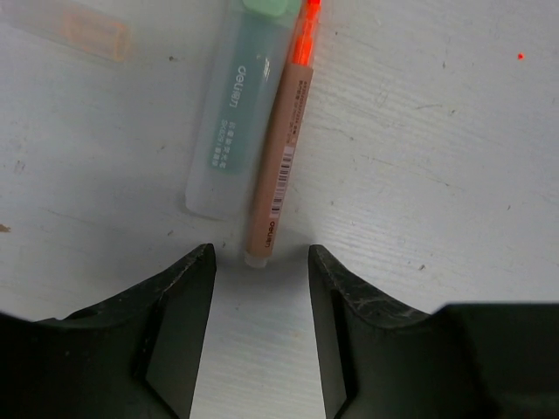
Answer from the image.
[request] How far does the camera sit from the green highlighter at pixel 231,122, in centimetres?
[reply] That's 12.5 centimetres.
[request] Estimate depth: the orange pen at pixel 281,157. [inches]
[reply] About 5.2 inches from the camera.
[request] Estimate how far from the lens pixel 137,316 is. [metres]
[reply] 0.071 metres, roughly.
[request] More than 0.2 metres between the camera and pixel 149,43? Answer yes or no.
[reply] No
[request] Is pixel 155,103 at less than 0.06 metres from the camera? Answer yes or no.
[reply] No
